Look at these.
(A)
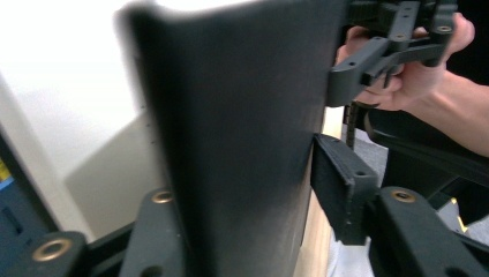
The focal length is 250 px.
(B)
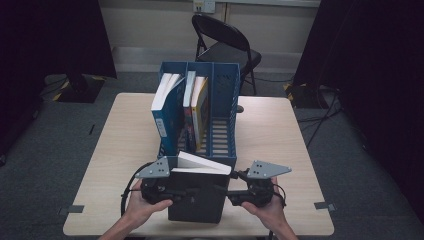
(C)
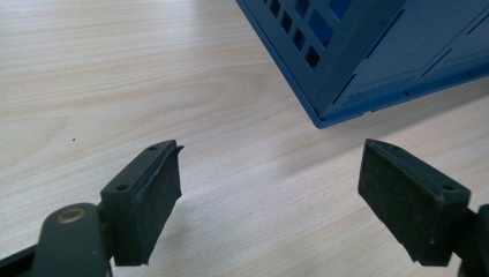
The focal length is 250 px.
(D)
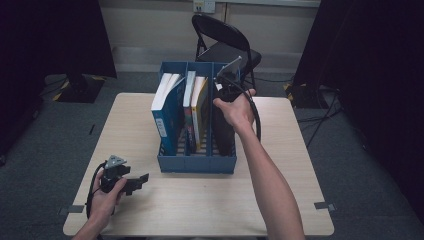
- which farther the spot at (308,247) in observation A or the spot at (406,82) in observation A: The spot at (308,247) in observation A
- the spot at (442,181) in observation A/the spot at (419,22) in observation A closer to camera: The spot at (419,22) in observation A
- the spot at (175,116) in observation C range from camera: 6.0 inches
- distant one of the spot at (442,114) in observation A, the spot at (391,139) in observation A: The spot at (391,139) in observation A
